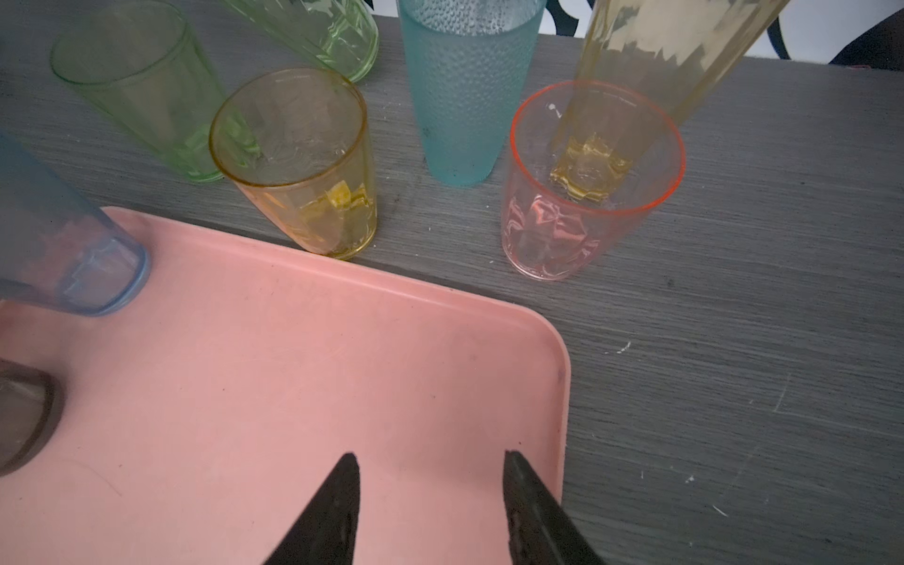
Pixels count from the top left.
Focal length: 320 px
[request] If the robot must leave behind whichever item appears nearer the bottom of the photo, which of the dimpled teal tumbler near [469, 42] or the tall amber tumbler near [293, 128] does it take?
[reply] the dimpled teal tumbler
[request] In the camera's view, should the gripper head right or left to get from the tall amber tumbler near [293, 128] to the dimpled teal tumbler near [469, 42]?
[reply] right
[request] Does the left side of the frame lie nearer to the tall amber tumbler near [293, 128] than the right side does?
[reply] yes
